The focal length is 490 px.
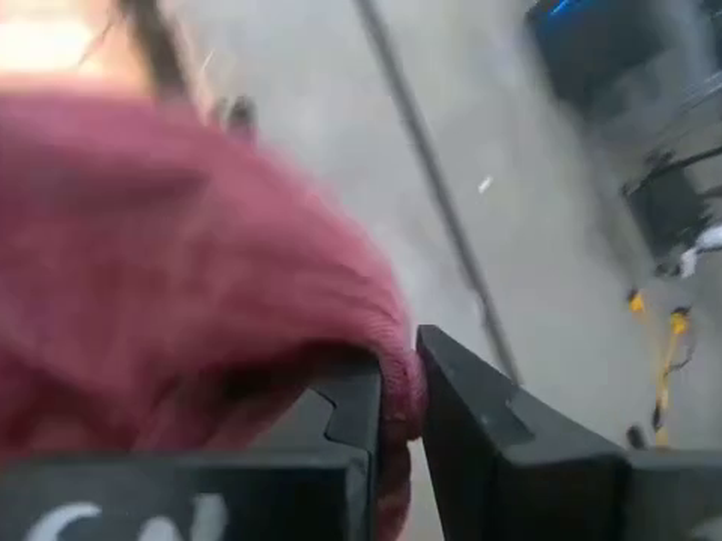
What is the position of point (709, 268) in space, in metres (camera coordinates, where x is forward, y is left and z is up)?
(3.274, -2.279, 0.016)

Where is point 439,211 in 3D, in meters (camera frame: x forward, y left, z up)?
(1.800, -0.286, 0.217)

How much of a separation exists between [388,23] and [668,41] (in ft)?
4.384

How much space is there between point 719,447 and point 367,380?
369.8cm

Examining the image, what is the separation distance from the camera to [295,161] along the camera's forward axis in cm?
143.4

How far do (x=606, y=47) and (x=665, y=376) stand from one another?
1.735 m

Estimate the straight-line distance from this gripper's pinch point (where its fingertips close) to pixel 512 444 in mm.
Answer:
52

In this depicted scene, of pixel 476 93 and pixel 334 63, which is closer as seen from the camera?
pixel 334 63

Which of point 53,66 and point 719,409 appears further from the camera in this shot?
point 719,409

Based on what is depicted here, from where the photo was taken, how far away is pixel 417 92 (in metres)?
1.828

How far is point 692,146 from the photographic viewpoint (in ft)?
9.473

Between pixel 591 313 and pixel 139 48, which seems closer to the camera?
pixel 139 48

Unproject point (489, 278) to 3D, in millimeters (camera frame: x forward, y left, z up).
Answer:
(1917, -496, -31)

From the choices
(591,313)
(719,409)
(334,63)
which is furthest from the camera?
(719,409)

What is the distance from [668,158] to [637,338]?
1.141 meters

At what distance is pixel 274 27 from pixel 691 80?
6.659 ft

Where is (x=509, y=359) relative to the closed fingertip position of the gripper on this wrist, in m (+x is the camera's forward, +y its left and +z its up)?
(1.796, -0.561, -0.325)

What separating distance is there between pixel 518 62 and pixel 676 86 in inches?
33.29

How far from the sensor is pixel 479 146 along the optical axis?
2.019m

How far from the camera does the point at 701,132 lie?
2.780 m

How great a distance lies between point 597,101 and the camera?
2618mm

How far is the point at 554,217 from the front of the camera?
2282 mm

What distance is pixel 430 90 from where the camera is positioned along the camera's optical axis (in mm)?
1880

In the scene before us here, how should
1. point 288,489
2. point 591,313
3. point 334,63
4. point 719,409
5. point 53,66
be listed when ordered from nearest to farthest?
point 288,489, point 53,66, point 334,63, point 591,313, point 719,409

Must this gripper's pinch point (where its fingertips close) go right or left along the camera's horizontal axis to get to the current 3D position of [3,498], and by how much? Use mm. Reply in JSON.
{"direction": "left", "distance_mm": 32}

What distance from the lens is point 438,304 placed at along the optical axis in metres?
1.715

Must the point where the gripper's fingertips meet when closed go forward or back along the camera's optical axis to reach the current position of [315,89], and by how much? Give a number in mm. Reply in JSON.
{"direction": "forward", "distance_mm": 1412}
